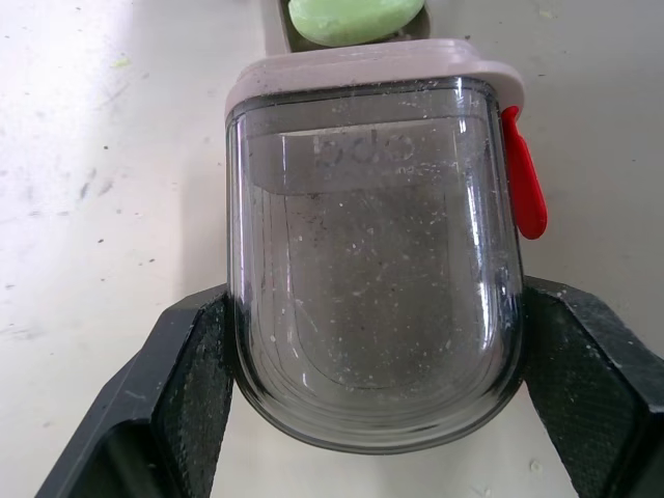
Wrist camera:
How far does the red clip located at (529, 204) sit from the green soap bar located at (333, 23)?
9.3 cm.
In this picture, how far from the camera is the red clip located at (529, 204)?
9.2 cm.
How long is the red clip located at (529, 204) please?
3.2 cm.
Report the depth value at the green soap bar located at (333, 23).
13.8 cm.
